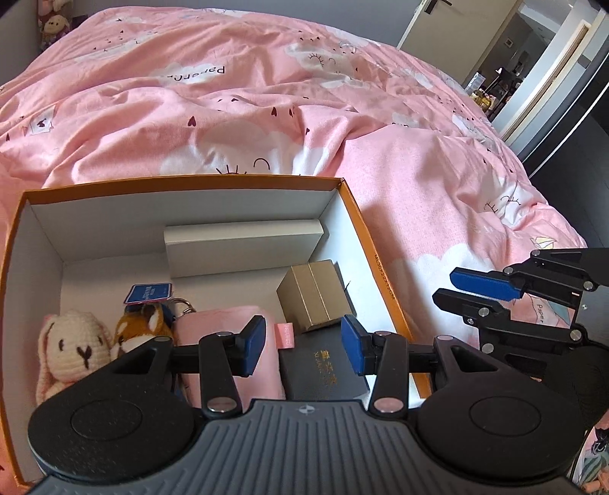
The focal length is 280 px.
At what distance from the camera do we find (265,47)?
1.785ft

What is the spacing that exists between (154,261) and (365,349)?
9.61 inches

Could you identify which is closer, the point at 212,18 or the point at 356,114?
the point at 356,114

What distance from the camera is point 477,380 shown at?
62 millimetres

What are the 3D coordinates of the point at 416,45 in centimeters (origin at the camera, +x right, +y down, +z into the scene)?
(81.6, -154.6, 156.5)

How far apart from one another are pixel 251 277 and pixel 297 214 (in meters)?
0.08

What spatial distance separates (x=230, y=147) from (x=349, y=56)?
59.8 centimetres

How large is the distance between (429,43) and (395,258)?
2.20m

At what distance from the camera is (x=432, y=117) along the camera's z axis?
716 millimetres

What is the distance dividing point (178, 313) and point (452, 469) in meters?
0.26

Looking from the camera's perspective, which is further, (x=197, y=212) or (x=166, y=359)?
(x=197, y=212)

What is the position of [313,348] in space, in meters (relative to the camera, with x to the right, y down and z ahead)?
(0.007, 0.087, 0.253)

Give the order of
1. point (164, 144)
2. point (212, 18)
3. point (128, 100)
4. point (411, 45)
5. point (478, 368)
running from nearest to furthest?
1. point (478, 368)
2. point (164, 144)
3. point (128, 100)
4. point (212, 18)
5. point (411, 45)

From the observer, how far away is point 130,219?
0.704ft

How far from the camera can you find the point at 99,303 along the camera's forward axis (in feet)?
0.73

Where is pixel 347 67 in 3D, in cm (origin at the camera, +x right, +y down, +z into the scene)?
(11.3, -50.9, 65.0)

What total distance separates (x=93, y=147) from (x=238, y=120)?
7.70 inches

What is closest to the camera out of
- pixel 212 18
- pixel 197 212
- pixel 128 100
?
pixel 197 212

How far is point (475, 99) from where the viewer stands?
3036 mm

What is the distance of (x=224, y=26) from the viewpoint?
1.603ft

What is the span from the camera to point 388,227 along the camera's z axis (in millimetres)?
289

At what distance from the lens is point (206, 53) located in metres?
0.48

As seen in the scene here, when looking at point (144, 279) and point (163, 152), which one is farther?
point (163, 152)
